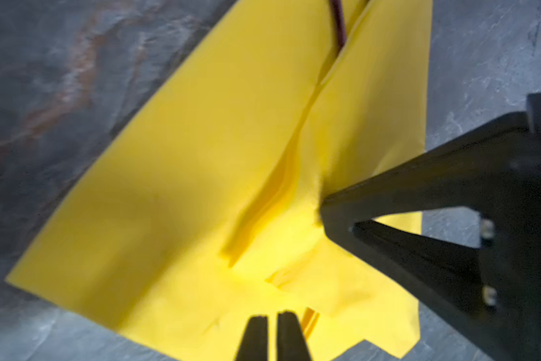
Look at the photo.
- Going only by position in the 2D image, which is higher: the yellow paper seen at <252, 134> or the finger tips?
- the yellow paper seen at <252, 134>
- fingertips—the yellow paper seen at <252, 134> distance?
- 0.06 metres
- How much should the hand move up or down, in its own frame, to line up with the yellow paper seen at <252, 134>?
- up: 0.04 metres
